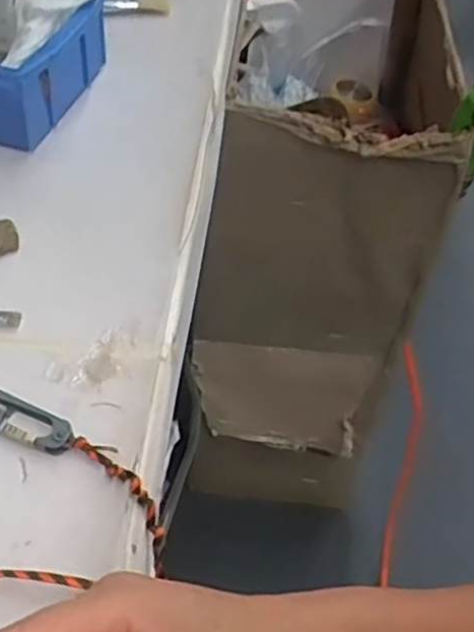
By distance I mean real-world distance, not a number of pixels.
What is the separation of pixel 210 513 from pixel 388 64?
0.671 metres

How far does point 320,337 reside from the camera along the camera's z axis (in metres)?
0.904

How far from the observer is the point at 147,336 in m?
0.424

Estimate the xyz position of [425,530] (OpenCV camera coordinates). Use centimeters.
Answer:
(29.5, 33.5, 117.6)

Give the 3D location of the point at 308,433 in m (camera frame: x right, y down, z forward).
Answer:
(0.091, 0.151, 0.972)

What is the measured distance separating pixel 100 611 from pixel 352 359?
2.342ft

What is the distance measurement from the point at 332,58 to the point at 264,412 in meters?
0.463

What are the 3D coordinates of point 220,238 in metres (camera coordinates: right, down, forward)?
(-0.018, -0.082, 0.823)

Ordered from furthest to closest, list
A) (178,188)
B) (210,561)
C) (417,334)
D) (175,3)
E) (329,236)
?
(210,561) > (417,334) > (329,236) > (175,3) > (178,188)

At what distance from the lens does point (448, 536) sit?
1.185 metres

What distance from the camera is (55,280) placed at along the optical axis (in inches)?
18.23

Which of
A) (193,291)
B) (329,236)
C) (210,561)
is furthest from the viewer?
(210,561)

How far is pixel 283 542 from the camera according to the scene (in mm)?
1147

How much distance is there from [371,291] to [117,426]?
0.513 meters

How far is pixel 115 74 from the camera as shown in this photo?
23.77 inches

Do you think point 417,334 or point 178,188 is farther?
point 417,334

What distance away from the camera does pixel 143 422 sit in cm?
38.2

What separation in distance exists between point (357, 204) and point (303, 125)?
10.4 centimetres

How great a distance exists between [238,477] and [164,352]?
2.537 feet

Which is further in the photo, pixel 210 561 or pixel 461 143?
pixel 210 561

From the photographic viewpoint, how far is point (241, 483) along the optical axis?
3.835 ft

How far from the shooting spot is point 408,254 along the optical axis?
0.802m

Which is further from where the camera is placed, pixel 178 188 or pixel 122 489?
pixel 178 188
